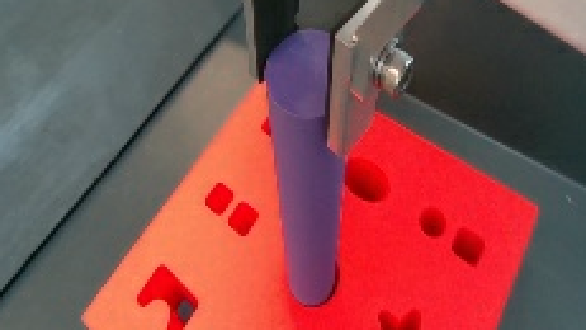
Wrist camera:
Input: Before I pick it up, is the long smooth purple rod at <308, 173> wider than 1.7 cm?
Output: yes
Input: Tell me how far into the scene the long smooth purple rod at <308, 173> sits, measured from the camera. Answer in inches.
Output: approximately 6.4 in
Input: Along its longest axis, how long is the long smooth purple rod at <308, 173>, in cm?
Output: approximately 13.8 cm
